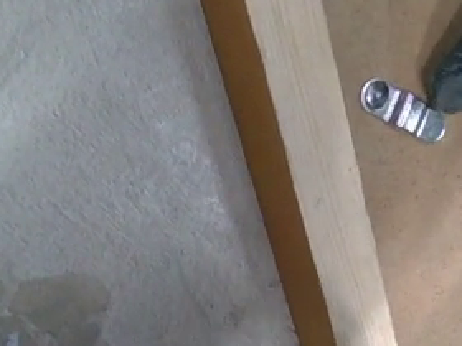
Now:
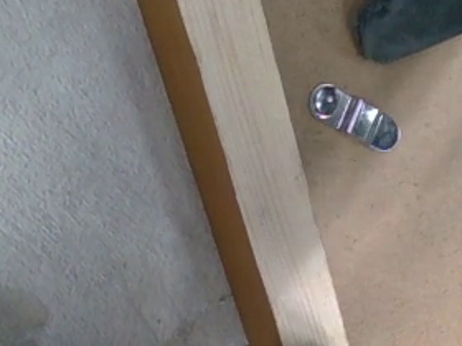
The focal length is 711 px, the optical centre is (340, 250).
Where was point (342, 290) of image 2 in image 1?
[386, 278]
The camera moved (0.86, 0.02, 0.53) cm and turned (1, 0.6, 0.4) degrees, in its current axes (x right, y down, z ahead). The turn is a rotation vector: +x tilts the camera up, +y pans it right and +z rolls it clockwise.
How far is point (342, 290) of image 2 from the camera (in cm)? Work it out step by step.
In image 1: (386, 278)
Lens distortion: small
Corrected for the turn = (386, 278) rotated by (-1, -0.6, -0.4) degrees = (379, 290)
Parallax in x = 379 - 342 = 37 px
Pixels from centre = 379 - 340 = 39 px
Depth = (focal length * move right - pixels from centre * move ahead) / parallax = (711 * 0.86 - 39 * 0.53) / 37 = (611.46 - 20.67) / 37 = 590.79 / 37 = 16.0 cm
